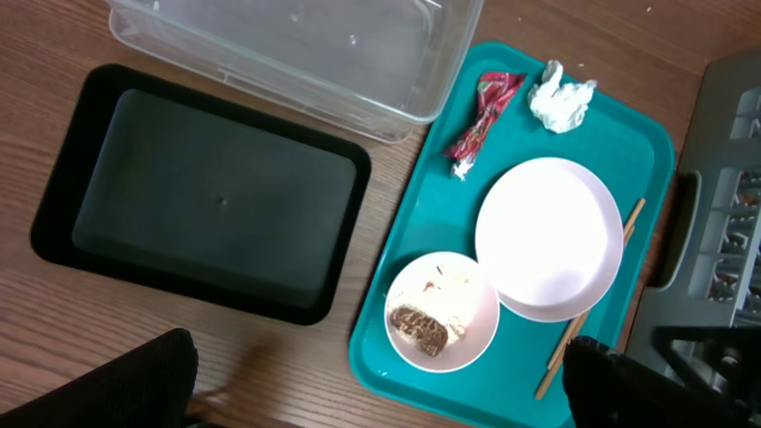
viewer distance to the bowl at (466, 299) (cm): 41.5
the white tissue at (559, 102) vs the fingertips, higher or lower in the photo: higher
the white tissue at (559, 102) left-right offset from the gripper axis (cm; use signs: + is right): 19.8
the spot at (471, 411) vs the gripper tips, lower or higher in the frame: lower
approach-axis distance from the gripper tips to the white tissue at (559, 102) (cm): 37.0
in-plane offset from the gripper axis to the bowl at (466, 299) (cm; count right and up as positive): [9.2, -19.1]
